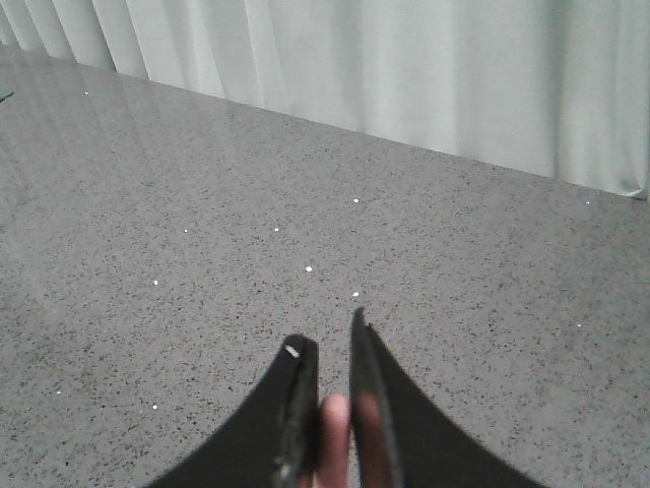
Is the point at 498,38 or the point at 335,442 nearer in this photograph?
the point at 335,442

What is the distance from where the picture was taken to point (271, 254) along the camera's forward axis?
49.8cm

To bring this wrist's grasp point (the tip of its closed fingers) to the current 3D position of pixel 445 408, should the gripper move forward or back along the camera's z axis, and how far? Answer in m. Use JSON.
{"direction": "forward", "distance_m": 0.230}

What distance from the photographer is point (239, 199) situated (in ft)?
1.921

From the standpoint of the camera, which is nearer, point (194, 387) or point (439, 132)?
point (194, 387)

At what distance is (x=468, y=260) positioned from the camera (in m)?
0.464

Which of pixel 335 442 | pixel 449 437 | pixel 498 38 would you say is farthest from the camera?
pixel 498 38

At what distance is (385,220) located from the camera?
1.726 feet

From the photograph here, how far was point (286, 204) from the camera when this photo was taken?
56.6 centimetres

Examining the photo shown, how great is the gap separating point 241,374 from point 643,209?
418mm

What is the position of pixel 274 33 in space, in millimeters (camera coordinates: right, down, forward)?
(-63, -268, 677)

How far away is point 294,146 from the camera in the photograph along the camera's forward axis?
67.6cm

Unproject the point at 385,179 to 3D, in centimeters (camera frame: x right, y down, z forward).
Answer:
(7.5, -6.2, 58.9)

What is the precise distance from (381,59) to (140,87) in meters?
0.502

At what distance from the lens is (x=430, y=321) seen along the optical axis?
410 mm

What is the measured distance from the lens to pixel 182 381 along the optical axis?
386mm

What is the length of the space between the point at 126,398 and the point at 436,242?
0.997 ft

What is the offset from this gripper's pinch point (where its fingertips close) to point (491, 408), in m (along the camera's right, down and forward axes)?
(0.112, 0.088, 0.227)

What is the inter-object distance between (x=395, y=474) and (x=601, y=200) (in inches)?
21.06

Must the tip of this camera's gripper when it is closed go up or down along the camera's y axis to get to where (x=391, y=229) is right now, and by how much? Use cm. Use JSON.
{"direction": "up", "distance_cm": 3.5}

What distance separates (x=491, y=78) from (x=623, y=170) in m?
0.163

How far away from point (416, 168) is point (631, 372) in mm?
321

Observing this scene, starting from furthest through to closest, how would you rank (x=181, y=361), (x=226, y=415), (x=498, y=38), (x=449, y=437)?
(x=498, y=38), (x=181, y=361), (x=226, y=415), (x=449, y=437)

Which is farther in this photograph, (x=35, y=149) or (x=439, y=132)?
(x=35, y=149)

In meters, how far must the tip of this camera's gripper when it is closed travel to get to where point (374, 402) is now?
0.033

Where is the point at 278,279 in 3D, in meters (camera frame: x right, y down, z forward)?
(-0.040, 0.044, 0.468)

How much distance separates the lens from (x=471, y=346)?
0.387 m
